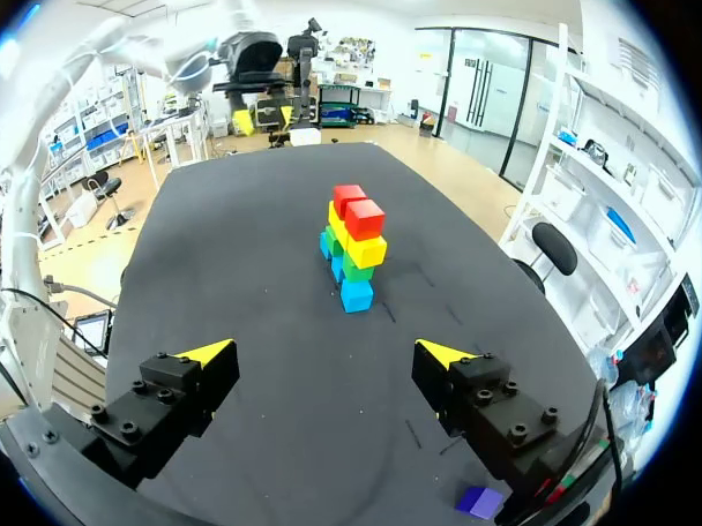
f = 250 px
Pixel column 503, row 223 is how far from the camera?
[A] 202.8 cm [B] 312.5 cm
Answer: A
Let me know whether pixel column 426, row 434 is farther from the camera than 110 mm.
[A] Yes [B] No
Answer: A
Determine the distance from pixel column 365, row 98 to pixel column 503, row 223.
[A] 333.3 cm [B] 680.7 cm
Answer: A
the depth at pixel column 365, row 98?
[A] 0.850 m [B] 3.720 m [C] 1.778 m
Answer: B
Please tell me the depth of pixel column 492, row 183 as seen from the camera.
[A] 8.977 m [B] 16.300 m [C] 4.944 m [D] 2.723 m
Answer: D
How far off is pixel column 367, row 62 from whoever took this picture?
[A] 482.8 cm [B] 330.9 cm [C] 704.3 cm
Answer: B
